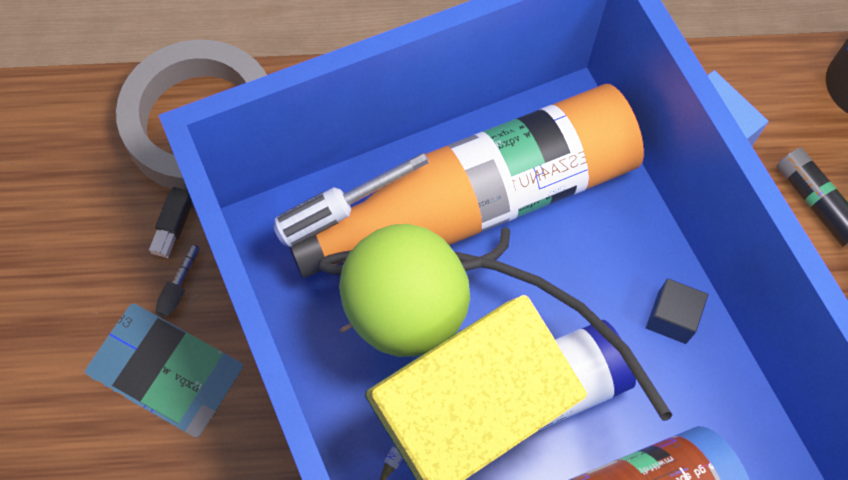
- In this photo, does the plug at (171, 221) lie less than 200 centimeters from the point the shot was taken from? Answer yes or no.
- Yes.
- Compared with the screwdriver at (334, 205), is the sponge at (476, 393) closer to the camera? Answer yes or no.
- Yes.
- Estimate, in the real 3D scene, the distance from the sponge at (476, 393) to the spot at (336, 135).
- Best guess: 21.9 centimeters.
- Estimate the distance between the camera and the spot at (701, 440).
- Roughly 53.7 centimeters from the viewpoint.
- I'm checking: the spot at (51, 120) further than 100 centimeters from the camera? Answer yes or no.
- No.
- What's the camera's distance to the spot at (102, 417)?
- I'd say 65.2 centimeters.
